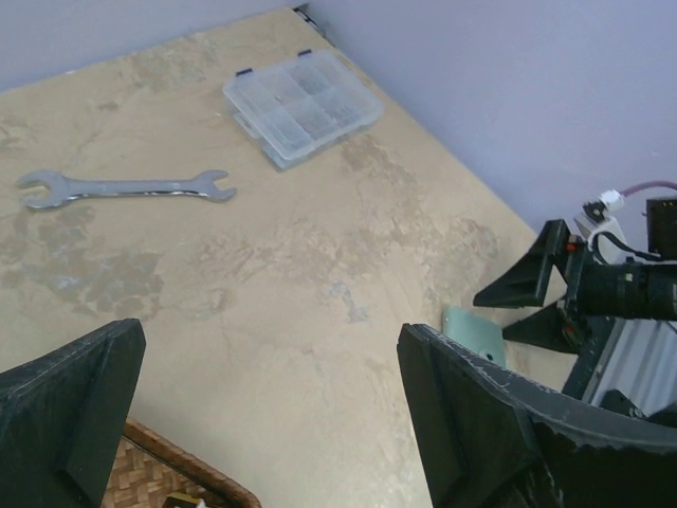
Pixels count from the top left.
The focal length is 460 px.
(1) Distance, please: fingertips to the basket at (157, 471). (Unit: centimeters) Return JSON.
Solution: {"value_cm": 30}
